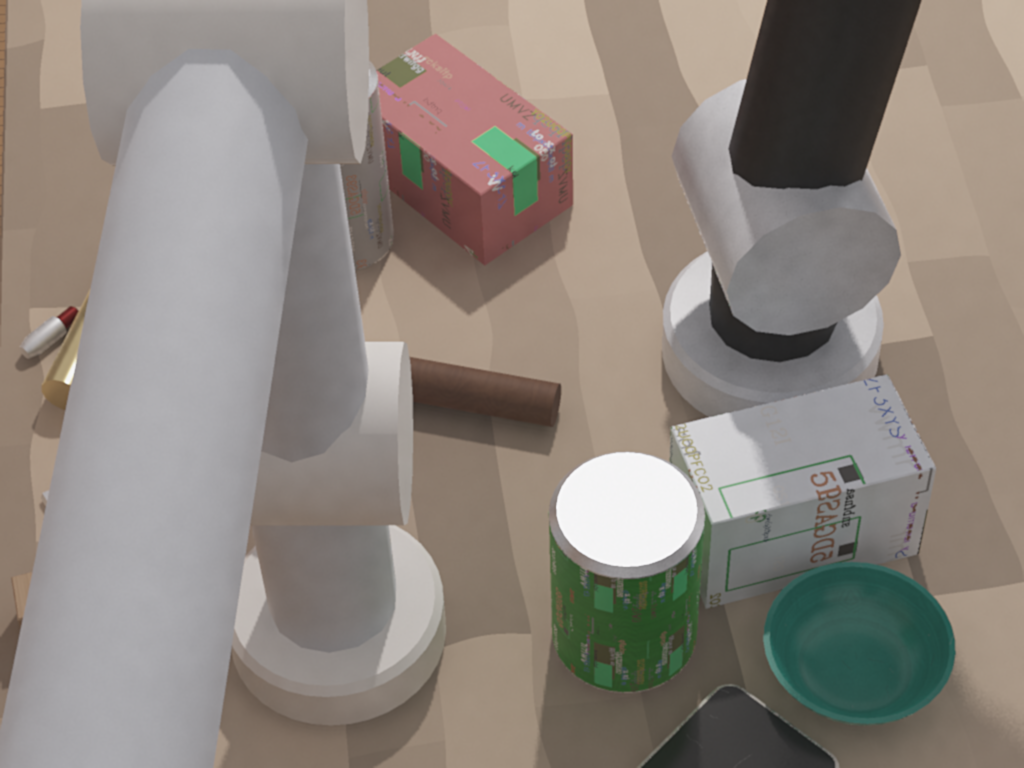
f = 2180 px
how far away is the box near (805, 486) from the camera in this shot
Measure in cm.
107.8 cm
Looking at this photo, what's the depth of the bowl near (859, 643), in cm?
110.3 cm
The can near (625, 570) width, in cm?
7.2 cm
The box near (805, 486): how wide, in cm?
11.8 cm
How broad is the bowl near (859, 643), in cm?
9.4 cm
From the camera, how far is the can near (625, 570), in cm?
100.9 cm
